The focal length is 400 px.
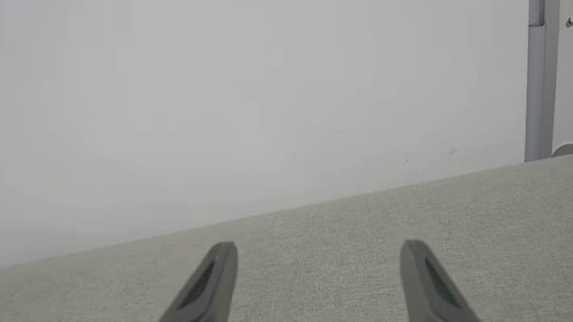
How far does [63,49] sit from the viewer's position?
52.0 cm

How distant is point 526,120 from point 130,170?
1.845 feet

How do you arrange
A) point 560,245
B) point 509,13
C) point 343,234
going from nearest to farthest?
1. point 560,245
2. point 343,234
3. point 509,13

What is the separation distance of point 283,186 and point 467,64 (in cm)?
29.5

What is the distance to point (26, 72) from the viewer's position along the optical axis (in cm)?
53.4

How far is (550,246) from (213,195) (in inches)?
17.21

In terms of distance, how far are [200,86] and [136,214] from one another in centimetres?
22.6

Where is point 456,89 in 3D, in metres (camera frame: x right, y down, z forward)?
(0.223, -0.094, 0.519)

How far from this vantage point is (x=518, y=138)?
1.779 ft

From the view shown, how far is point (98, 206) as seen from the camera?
0.612m

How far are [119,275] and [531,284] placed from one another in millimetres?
363

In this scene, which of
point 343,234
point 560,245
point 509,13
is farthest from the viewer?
point 509,13

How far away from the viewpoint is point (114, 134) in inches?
22.19

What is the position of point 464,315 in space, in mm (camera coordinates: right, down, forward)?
(36, 32, 78)

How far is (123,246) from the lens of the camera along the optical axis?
46.5 cm

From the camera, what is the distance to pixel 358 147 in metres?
0.555

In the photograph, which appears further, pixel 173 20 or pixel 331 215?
pixel 173 20

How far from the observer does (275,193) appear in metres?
0.589

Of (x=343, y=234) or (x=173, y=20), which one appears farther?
(x=173, y=20)

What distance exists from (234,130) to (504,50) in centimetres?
36.5

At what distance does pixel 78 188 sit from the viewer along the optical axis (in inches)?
23.64

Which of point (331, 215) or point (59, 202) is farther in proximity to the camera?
point (59, 202)

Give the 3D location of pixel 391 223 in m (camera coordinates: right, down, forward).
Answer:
(0.093, 0.056, 0.347)
